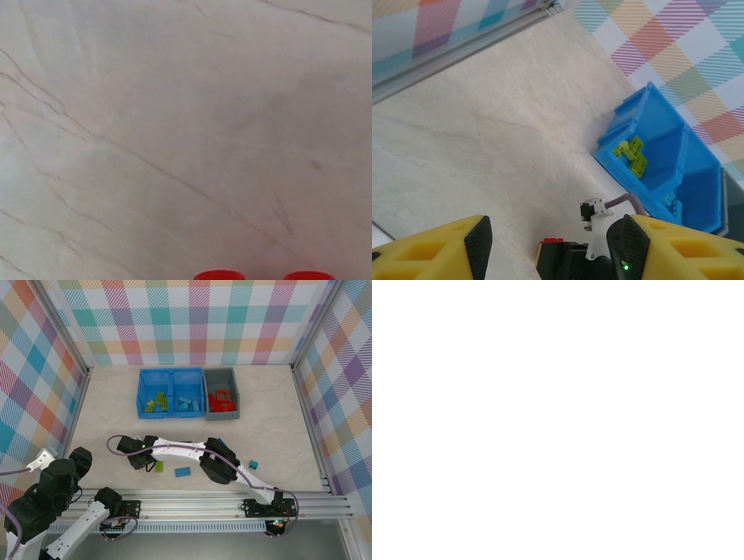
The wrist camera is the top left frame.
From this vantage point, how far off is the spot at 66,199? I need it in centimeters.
Close to 10.9 cm.
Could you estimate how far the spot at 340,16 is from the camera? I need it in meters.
0.092 m.
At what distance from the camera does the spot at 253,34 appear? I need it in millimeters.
The camera is 96 mm from the spot at 253,34.
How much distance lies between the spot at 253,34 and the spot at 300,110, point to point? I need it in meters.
0.017 m
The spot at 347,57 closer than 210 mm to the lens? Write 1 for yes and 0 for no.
1
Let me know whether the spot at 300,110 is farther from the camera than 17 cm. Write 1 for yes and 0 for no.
0
